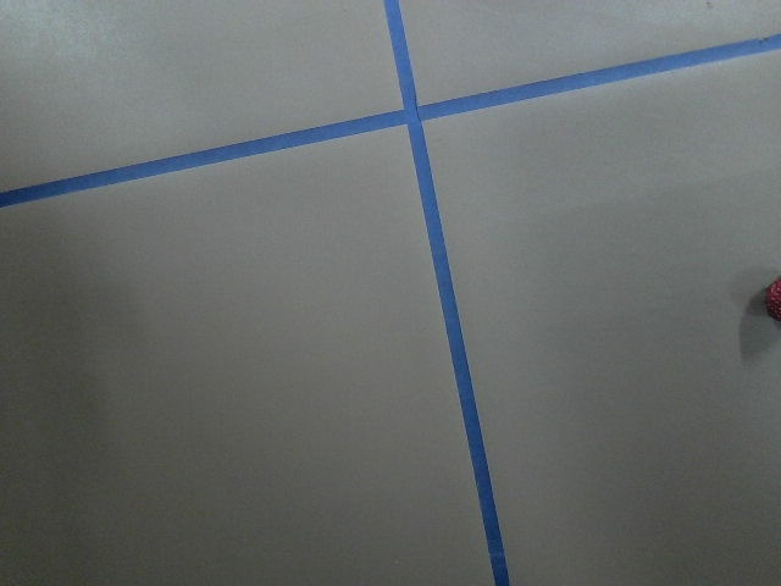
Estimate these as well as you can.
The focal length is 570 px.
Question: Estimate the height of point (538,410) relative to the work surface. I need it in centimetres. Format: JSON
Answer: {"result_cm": 0.0}

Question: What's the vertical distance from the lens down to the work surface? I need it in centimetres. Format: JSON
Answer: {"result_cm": 38.3}

